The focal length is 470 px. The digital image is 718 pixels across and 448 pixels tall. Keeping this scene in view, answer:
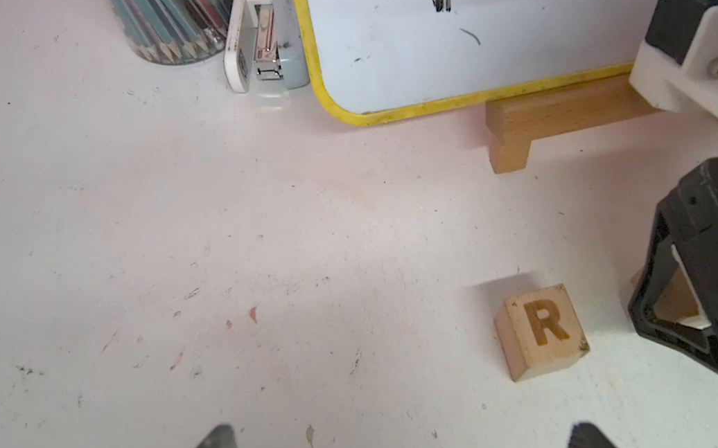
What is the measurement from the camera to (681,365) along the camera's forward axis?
21.3cm

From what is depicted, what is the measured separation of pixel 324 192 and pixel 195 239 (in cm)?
7.3

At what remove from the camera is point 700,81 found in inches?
6.93

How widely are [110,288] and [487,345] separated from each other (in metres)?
0.194

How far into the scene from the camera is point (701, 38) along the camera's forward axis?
17.0 centimetres

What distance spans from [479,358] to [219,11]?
260 mm

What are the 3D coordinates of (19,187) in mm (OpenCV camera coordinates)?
(-195, -21, 289)

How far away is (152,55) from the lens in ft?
1.045

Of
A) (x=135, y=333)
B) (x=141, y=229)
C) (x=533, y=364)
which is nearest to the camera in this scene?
(x=533, y=364)

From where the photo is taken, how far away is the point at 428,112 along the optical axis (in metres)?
0.230

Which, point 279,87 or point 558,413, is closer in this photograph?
point 558,413

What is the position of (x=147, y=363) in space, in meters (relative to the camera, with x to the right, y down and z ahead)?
(-0.099, 0.061, 0.237)

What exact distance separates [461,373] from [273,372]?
0.089m

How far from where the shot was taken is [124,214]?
27.6cm

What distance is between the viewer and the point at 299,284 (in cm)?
24.8

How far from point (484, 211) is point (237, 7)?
202 millimetres

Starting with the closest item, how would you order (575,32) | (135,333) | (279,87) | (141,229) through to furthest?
(575,32)
(135,333)
(141,229)
(279,87)

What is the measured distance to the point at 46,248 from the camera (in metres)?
0.270

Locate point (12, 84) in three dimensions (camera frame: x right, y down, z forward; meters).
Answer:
(-0.229, -0.089, 0.328)

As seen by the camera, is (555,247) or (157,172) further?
(157,172)

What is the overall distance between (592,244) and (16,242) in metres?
0.313

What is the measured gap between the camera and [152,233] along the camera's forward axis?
26.9 centimetres

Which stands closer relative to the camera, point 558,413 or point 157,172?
point 558,413
